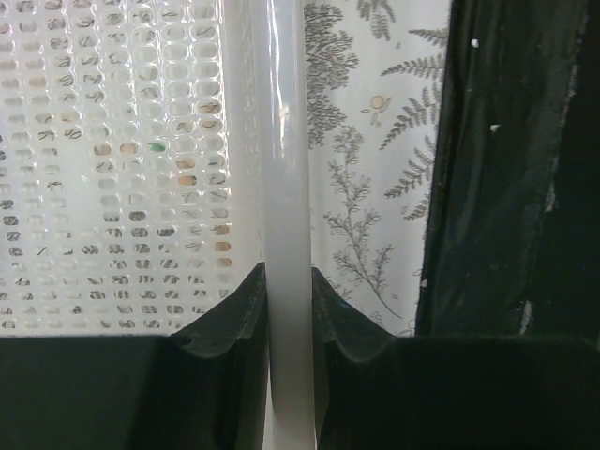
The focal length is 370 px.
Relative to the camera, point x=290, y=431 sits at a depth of 12.5 cm.
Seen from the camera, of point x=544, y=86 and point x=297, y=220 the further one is point x=544, y=86.
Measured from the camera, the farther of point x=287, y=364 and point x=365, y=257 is point x=365, y=257.
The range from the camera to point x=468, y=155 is 22.7 cm.
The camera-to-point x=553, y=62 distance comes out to 21.7 cm.
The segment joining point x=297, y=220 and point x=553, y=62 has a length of 20.5 cm.
